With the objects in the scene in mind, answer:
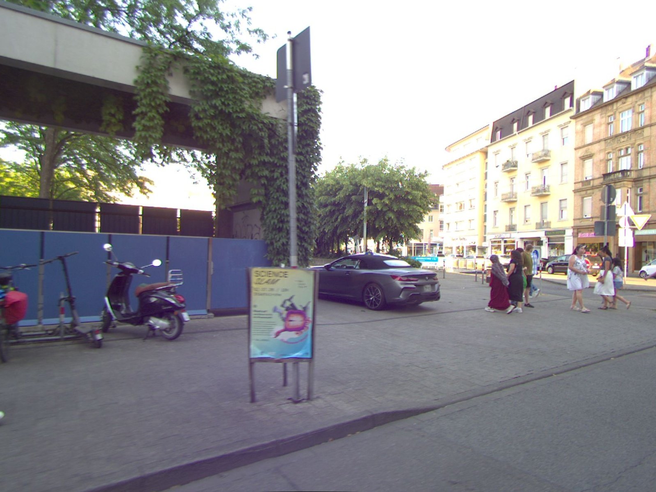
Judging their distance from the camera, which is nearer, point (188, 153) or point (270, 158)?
point (270, 158)

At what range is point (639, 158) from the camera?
3733 cm

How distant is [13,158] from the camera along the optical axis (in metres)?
35.1

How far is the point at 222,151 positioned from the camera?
8.05 meters

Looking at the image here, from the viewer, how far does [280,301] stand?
12.8 ft

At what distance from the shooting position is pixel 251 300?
3868 mm

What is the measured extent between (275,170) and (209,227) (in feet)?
13.8

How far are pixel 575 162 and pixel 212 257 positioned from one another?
47282mm

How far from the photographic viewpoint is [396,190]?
24.0m

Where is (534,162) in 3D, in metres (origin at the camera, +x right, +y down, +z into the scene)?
(25.22, -9.87, 50.66)

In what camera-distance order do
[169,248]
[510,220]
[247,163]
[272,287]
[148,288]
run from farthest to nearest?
[510,220], [247,163], [169,248], [148,288], [272,287]

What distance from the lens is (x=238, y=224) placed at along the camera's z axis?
442 inches

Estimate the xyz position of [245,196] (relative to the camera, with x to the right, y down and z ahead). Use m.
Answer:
(-2.17, -1.25, 10.47)

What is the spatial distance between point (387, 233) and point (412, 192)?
295cm

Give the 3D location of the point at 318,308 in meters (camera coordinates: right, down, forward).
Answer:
(-0.24, 1.50, 9.98)

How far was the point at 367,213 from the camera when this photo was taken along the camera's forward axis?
24452 mm

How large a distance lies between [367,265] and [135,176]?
17.4m

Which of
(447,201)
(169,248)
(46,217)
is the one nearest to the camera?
(169,248)

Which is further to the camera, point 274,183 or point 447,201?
point 447,201

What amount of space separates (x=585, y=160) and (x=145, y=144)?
47.7m

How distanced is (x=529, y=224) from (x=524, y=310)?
4516 centimetres

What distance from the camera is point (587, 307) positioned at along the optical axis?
11.7 m

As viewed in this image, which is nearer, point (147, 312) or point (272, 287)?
point (272, 287)
